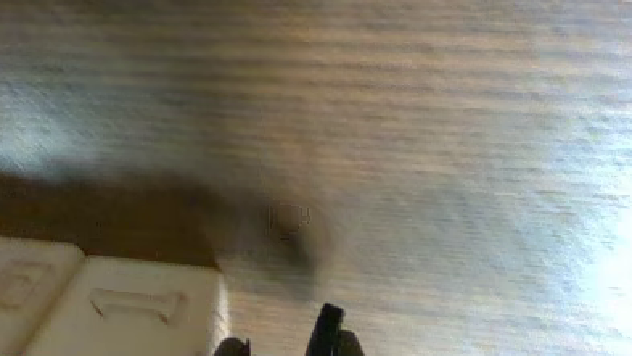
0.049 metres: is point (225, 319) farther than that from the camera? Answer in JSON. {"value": true}
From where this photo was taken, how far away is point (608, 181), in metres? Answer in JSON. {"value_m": 0.087}
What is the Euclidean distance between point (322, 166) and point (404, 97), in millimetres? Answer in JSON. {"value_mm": 18}
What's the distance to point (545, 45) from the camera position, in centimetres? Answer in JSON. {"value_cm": 7.7}
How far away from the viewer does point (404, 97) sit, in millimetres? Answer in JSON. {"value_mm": 83}
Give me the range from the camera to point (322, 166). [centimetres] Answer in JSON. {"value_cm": 9.0}
